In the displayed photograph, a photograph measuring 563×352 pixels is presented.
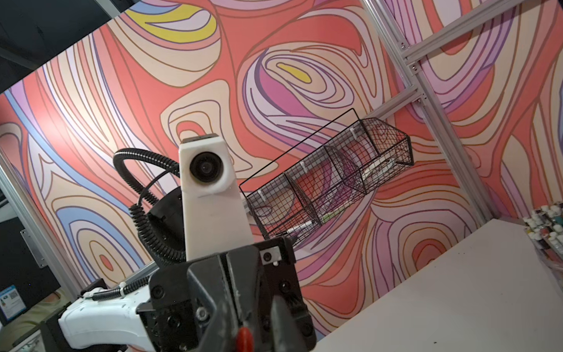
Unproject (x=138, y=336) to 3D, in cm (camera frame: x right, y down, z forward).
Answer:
(-18.3, 18.8, 31.7)

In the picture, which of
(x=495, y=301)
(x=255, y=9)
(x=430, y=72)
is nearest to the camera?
(x=495, y=301)

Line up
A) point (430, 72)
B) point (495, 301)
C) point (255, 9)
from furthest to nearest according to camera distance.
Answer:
point (430, 72), point (255, 9), point (495, 301)

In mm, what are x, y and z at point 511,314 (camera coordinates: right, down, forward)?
(405, 228, 522)

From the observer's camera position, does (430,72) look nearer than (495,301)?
No

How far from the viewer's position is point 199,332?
5.98 inches

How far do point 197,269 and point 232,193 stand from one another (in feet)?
0.17

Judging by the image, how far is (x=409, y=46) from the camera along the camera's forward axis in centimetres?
68.5

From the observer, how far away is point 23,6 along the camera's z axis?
1.81m

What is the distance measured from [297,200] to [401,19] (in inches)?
19.52

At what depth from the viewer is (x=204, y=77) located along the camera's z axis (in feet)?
2.11

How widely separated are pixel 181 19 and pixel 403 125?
646mm

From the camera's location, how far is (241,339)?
3.66 inches

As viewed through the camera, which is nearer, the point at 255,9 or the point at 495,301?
the point at 495,301

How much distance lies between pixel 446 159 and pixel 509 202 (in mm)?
166

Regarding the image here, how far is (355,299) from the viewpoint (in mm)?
756

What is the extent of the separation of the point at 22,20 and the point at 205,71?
255.8 cm

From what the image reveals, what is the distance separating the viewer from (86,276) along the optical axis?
2.068 ft

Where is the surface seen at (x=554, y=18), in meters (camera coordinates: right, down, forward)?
(0.437, -0.239, 0.461)

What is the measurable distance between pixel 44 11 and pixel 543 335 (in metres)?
3.25

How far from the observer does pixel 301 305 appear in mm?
189

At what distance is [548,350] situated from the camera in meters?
0.45
